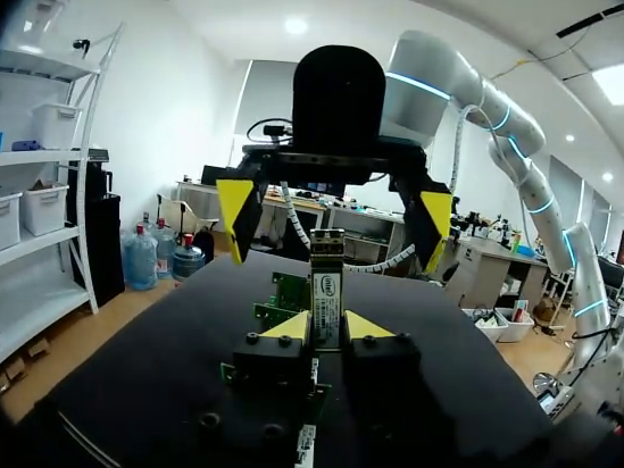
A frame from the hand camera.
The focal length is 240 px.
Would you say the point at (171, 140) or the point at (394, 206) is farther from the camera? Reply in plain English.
The point at (394, 206) sits farther back.

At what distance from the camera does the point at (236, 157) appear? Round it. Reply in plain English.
The camera is 3.0 m from the point at (236, 157).

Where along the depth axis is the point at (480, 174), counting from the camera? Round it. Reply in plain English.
That's 2.6 m.

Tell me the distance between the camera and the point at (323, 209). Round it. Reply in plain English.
About 2.3 m.

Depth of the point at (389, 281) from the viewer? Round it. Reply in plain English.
I'd estimate 0.7 m.

